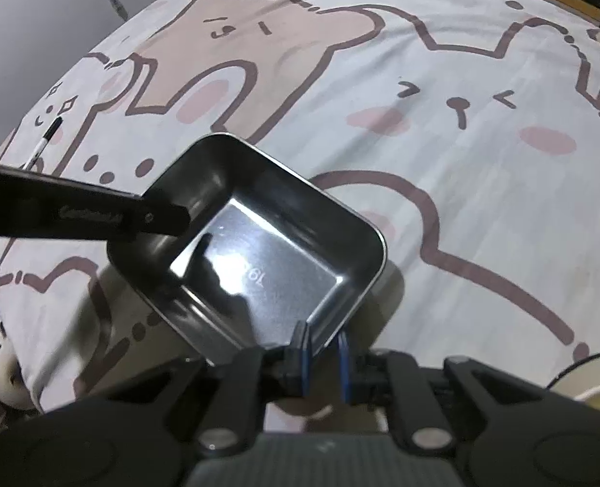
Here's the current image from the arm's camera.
Operator: Distance to the spot at pixel x=392, y=58 exceeds distance to the spot at pixel x=504, y=222 by how much (meters)?
Robot: About 0.086 m.
Operator: In this image, which is closer: the pen or the spot at pixel x=204, y=186?
Robot: The spot at pixel x=204, y=186.
